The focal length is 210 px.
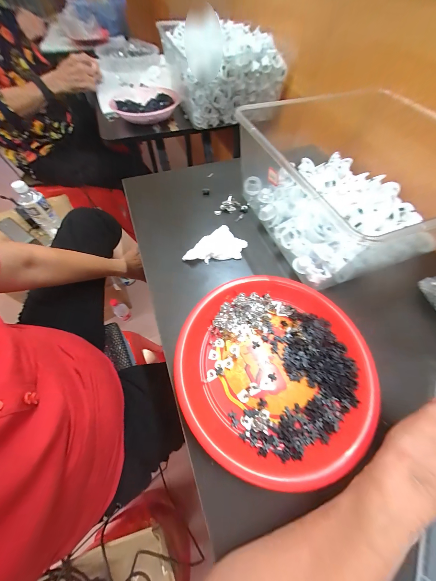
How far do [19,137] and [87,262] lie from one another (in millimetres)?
668

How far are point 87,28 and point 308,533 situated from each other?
1.531 meters

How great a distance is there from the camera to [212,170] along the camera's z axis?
46.1 cm

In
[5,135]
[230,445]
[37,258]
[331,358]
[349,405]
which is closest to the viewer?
[230,445]

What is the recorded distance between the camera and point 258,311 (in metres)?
0.302

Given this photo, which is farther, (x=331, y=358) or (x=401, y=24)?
(x=401, y=24)

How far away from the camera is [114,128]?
606mm

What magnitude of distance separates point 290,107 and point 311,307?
50.3 centimetres

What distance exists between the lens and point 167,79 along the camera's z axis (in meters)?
0.722

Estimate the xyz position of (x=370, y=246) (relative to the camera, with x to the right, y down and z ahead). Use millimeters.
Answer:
(230, -67, 315)

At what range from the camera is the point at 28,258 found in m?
0.337

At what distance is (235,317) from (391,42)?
666 millimetres

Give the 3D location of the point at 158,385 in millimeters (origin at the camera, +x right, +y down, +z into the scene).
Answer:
(-121, 191, 420)

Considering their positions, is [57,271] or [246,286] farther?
[57,271]

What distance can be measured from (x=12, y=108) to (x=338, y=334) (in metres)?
0.974

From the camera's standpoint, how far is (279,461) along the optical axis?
208 millimetres

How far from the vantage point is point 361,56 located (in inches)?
18.21

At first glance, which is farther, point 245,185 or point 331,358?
point 245,185

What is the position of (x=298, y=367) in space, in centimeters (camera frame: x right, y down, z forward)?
(10.0, 9.5, 25.9)

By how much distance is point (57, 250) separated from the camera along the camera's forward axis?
39.6 centimetres

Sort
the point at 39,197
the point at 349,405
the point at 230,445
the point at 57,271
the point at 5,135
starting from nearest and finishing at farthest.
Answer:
the point at 230,445 < the point at 349,405 < the point at 57,271 < the point at 39,197 < the point at 5,135

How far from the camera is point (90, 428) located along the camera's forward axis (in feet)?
0.919

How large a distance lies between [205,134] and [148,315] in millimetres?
834
